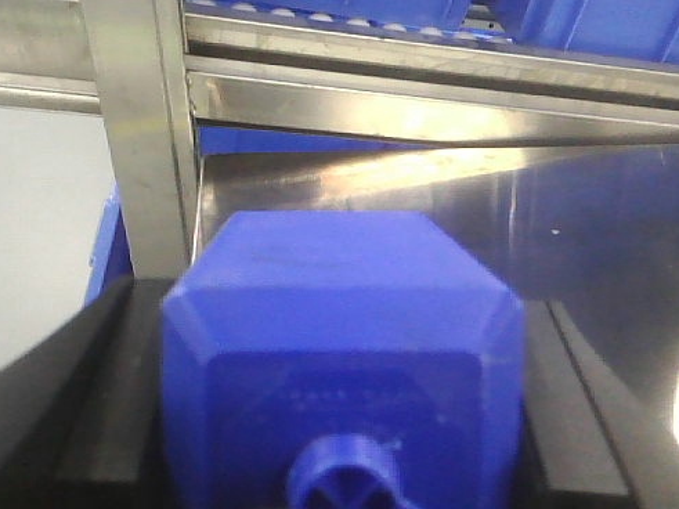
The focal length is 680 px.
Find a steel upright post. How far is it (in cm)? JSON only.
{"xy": [140, 97], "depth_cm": 49.6}
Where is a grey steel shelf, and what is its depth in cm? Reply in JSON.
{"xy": [451, 97], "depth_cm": 56.7}
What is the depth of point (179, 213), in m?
0.559
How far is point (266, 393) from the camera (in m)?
0.073
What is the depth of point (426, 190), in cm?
53.9
